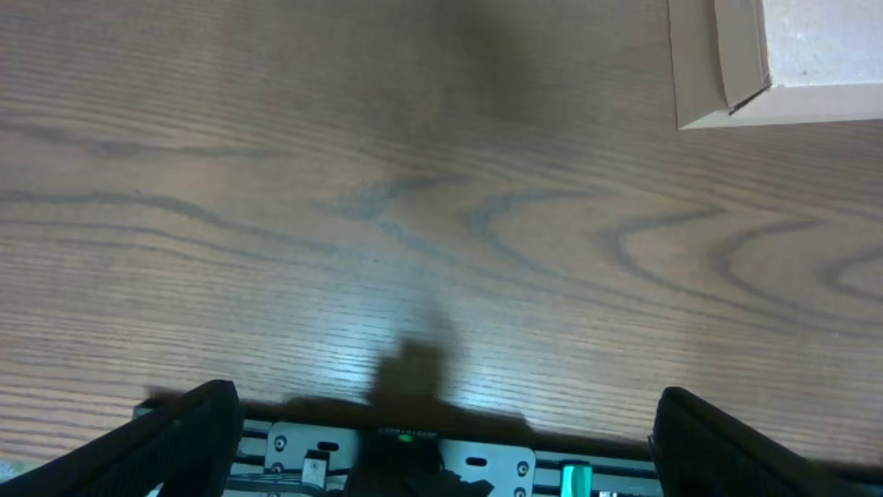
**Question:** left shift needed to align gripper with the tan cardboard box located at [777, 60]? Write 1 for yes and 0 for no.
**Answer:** 0

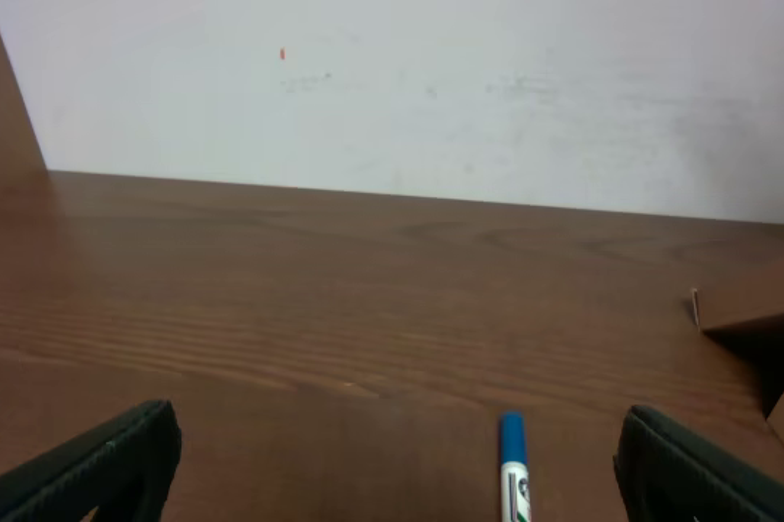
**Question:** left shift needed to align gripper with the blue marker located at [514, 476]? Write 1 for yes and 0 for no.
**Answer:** 0

